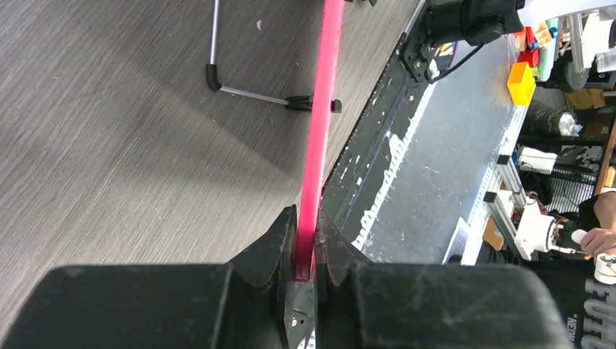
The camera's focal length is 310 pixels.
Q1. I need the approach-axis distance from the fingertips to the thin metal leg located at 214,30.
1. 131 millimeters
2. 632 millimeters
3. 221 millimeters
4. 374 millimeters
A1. 3

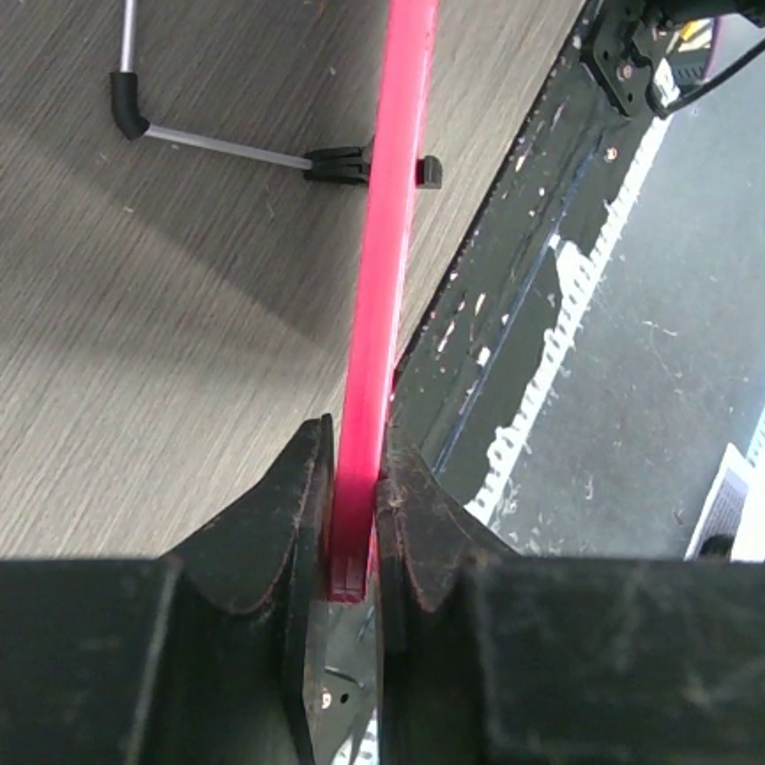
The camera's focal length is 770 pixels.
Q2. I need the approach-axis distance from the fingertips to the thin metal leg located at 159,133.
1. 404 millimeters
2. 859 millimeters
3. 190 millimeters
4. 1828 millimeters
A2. 3

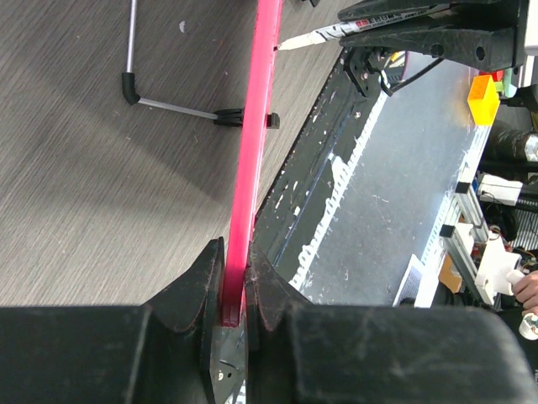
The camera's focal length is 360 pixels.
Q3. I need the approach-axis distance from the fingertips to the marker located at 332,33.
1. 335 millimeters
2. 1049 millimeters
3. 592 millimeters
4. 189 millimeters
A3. 4

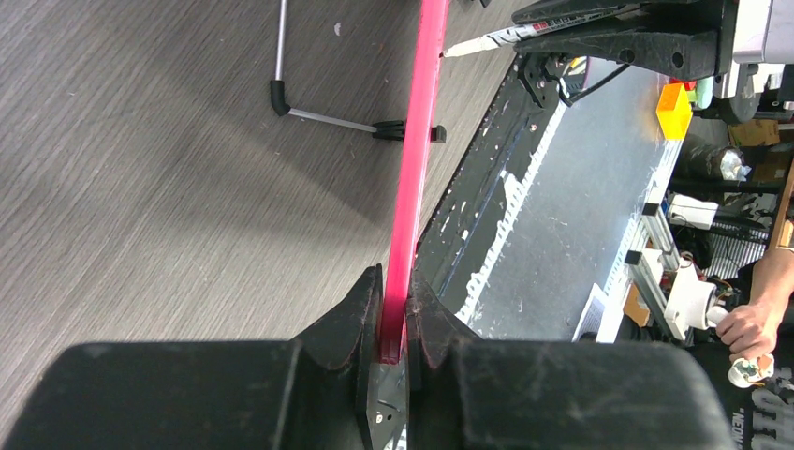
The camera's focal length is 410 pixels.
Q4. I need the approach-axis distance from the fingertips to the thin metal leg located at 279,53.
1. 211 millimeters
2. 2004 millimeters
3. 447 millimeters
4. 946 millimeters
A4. 1

